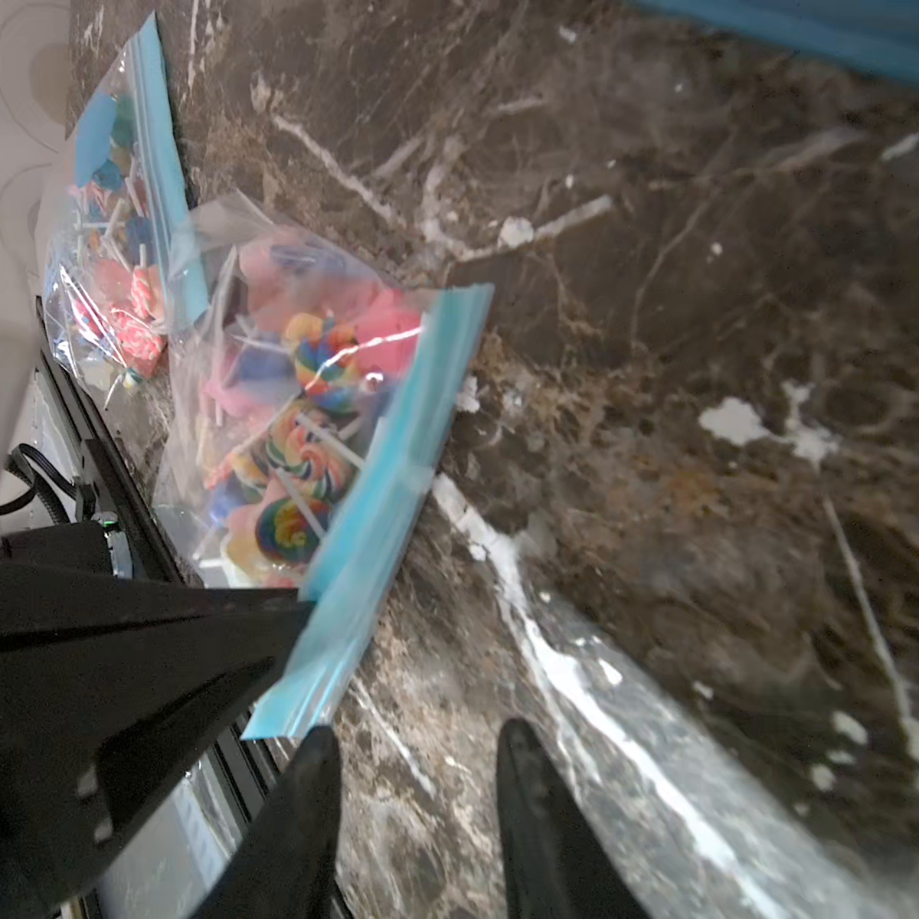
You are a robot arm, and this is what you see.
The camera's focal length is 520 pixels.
Q1. If the end effector wanted to touch the ziploc bag located at column 116, row 215, how should it shift along each of its own axes (centimeters)? Use signs: + is left and up and forward.
A1. (15.7, 7.3, 22.6)

